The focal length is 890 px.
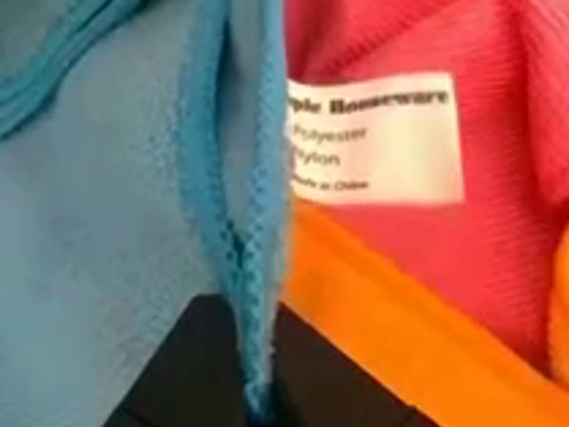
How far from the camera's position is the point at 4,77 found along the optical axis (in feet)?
0.63

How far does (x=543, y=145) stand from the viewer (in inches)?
7.46

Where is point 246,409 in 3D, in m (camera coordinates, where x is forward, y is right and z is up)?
(0.079, -0.004, -0.017)

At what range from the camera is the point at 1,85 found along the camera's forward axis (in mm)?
193

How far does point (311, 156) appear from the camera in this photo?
0.19m

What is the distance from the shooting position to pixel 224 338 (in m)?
0.09

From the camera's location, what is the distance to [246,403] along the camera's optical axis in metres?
0.08

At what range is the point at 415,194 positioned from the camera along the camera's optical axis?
194 mm

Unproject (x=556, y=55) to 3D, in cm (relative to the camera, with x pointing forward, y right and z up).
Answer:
(18.3, 5.4, 3.2)

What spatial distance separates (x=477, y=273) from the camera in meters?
0.20

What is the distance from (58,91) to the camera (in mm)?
190
